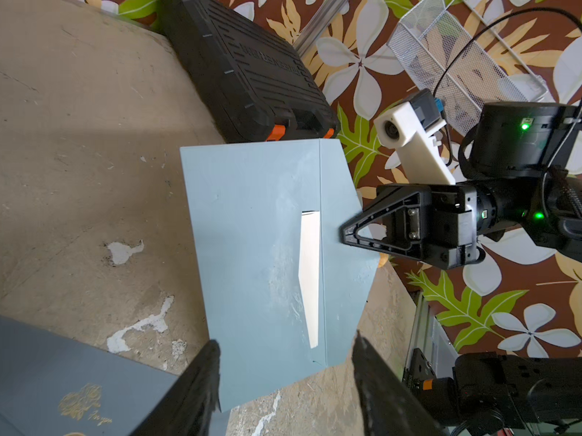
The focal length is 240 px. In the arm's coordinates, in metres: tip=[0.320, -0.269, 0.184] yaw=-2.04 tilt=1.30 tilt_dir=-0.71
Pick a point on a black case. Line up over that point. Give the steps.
Black case: pixel (260, 93)
Where the gripper would land: (145, 402)
Error right in the picture ≈ 0.006 m
Error up in the picture ≈ 0.376 m
Picture right, in the arm's axes = (cos(yaw), sin(yaw)) = (cos(-2.04), sin(-2.04)) = (-0.452, -0.892)
Picture up, in the arm's axes = (-sin(yaw), cos(yaw)) = (0.892, -0.452)
Move = error right × picture right + error up × picture up = 0.006 × (-0.452, -0.892) + 0.376 × (0.892, -0.452) = (0.333, -0.175) m
Target = tip + move = (0.320, -0.269) + (0.333, -0.175) = (0.653, -0.444) m
Length of the move = √(0.333² + (-0.175)²) = 0.376 m
Lined up before the move (within 0.02 m)? 0.376 ≥ 0.02, so no
